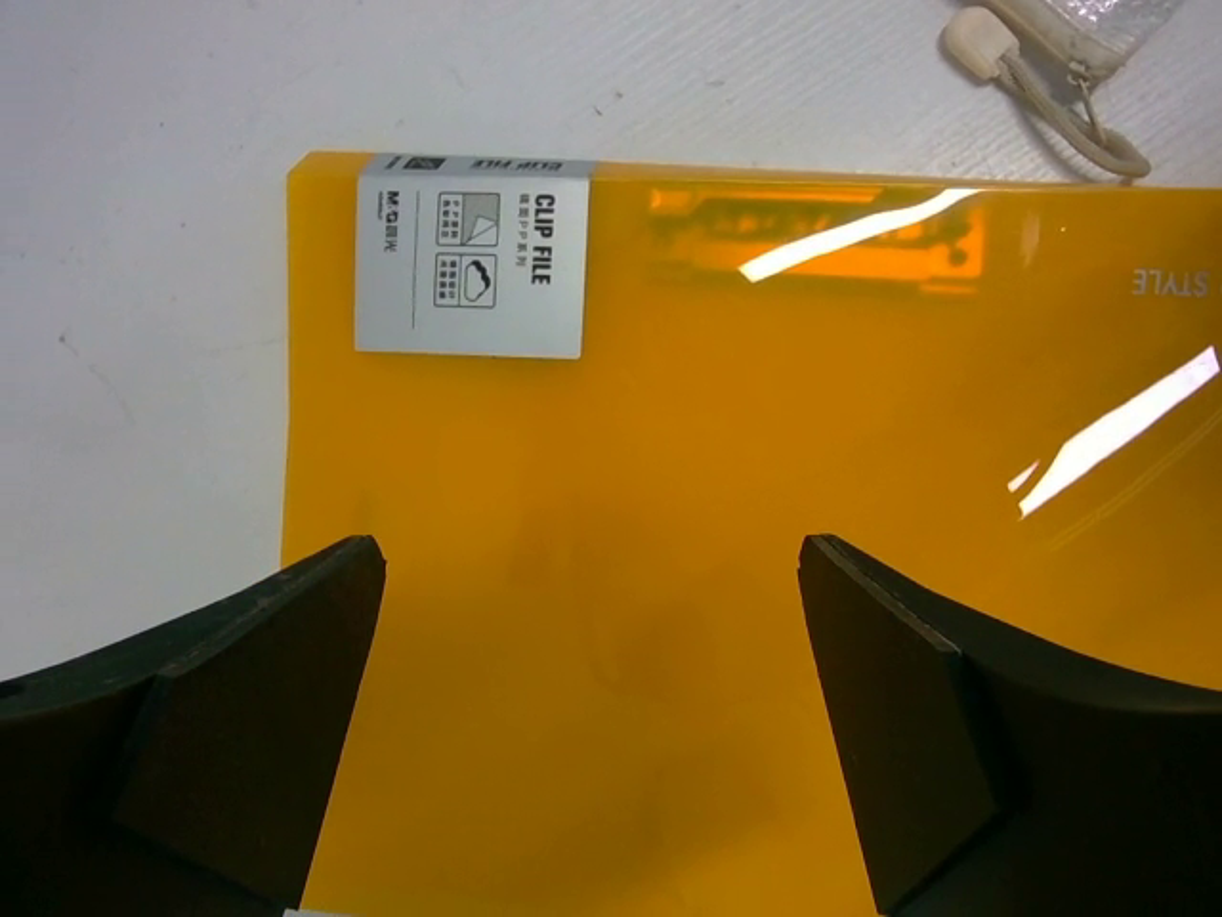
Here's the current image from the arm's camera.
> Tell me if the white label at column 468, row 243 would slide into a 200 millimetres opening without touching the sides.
yes
